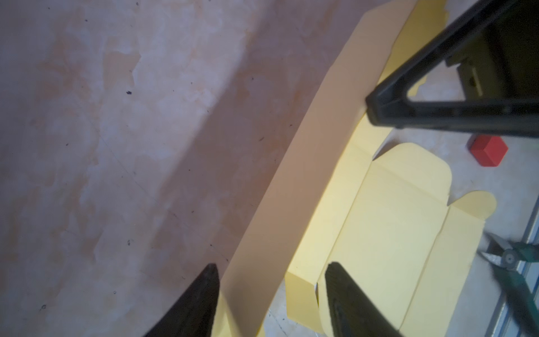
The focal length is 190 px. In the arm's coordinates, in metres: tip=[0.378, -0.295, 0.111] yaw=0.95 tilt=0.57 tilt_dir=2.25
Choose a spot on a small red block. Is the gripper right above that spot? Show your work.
Small red block: at (489, 148)
Going straight down, the gripper lands at: (272, 273)
Gap right in the image ≈ 0.287 m
Gap up in the image ≈ 0.081 m
Image right, in the arm's axes = (cos(yaw), sin(yaw)) = (cos(0.95), sin(0.95)) = (0.582, 0.813)
Image up, in the arm's axes = (-sin(yaw), cos(yaw)) = (-0.813, 0.582)
Move = gap right · image right + gap up · image up = 0.287 · (0.582, 0.813) + 0.081 · (-0.813, 0.582) = (0.101, 0.280) m
New position = tip + move = (0.378, -0.295) + (0.101, 0.280) = (0.479, -0.015) m
Length of the move = √(0.101² + 0.280²) = 0.298 m
Lined up (within 0.02 m)? 0.298 ≥ 0.02, so no
